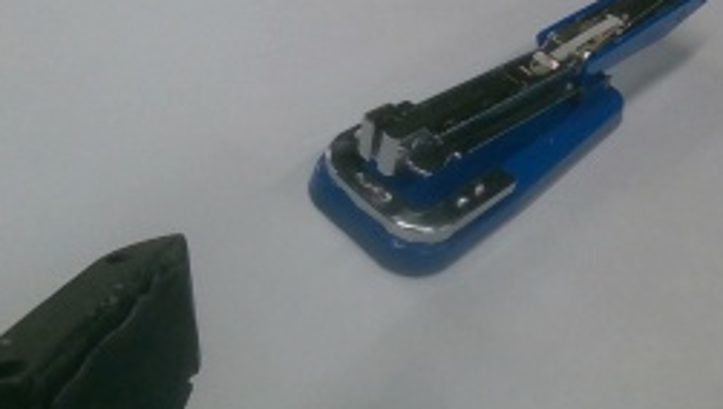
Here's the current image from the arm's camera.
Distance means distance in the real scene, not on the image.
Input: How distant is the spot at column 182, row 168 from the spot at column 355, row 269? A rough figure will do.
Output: ~7 cm
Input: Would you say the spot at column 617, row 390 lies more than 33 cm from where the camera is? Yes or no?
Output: No
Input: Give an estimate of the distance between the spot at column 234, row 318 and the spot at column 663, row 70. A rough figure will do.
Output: ~23 cm
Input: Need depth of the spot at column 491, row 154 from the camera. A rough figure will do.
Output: ~22 cm
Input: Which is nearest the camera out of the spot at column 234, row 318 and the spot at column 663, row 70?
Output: The spot at column 234, row 318
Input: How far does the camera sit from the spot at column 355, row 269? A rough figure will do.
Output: ~20 cm
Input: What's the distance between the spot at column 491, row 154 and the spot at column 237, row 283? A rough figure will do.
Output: ~10 cm
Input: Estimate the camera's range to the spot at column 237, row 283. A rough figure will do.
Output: ~19 cm
